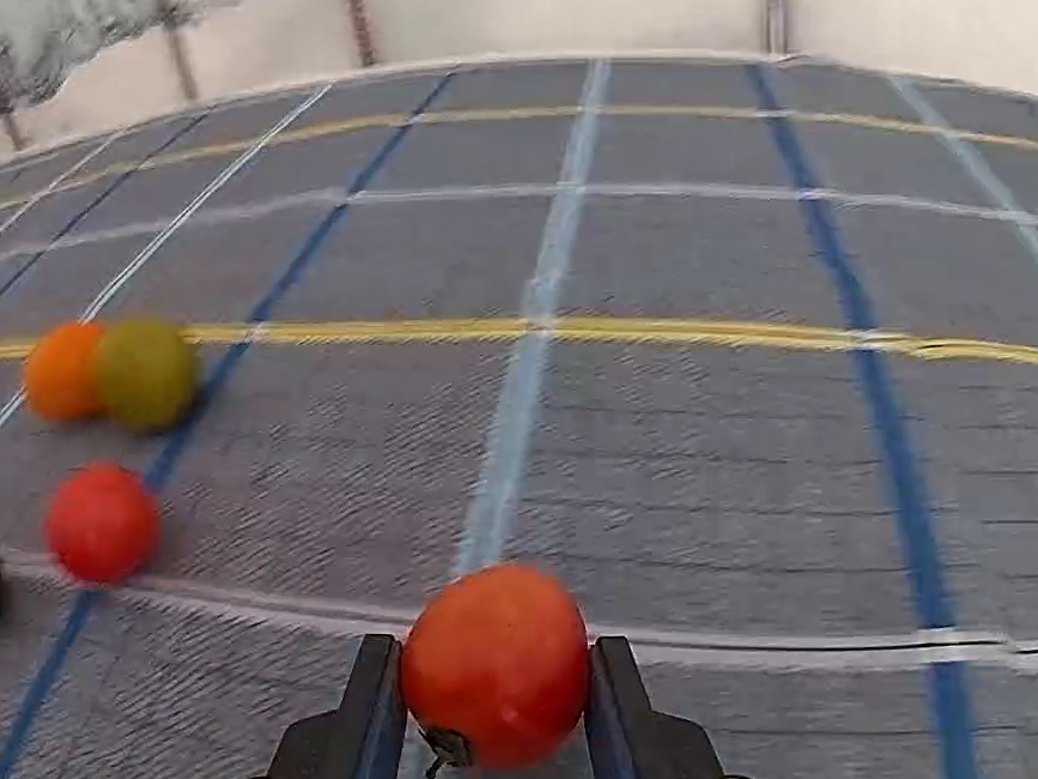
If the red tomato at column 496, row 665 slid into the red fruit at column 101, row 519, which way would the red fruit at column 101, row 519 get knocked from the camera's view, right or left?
left
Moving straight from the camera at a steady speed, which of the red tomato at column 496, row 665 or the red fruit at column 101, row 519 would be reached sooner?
the red tomato
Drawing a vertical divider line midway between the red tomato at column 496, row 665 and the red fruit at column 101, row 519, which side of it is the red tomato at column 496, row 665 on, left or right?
right
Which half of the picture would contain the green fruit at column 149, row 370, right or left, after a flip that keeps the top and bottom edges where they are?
right
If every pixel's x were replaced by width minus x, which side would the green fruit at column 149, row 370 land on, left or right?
right
